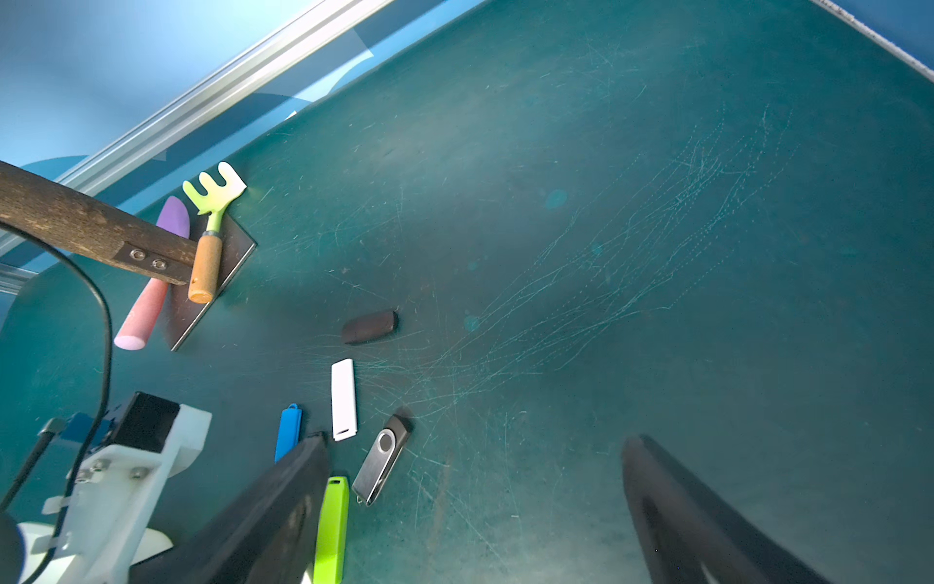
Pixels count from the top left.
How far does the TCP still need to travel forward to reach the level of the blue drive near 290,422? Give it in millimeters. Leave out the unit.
137
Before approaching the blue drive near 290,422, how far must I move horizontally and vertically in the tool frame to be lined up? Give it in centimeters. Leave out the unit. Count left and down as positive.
15.3, 14.0
